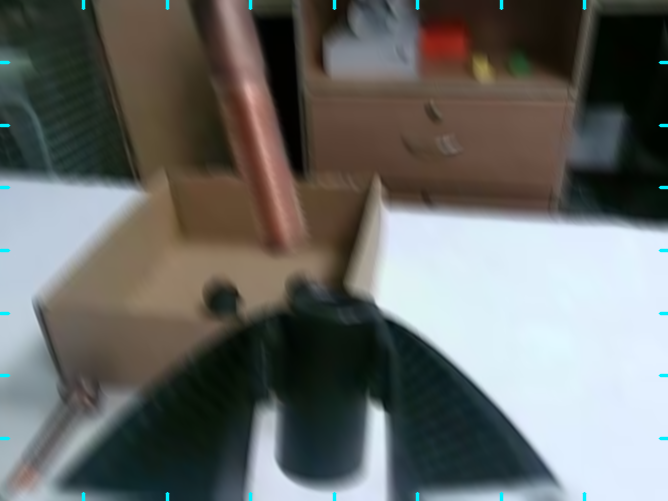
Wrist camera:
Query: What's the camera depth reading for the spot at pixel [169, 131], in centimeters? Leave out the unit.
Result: 127.4
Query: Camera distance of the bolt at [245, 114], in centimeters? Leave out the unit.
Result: 10.2
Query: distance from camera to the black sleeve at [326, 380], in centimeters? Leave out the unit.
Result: 12.2
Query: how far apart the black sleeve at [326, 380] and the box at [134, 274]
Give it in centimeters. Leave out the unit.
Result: 27.7
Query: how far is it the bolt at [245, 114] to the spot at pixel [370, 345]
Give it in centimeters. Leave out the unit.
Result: 5.3
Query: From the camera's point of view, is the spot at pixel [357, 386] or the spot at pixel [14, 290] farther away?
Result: spot at pixel [14, 290]
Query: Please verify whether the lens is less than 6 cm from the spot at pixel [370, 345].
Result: Nope.
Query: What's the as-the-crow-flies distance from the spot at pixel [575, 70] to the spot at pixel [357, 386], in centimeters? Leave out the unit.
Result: 108.7
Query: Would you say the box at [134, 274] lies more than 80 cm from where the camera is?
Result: Nope.
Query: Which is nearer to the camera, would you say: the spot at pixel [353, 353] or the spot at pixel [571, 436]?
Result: spot at pixel [353, 353]
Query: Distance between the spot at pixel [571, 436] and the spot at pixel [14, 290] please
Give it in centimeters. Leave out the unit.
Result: 33.9
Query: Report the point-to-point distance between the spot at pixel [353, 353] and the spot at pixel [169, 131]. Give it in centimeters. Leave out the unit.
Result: 123.5
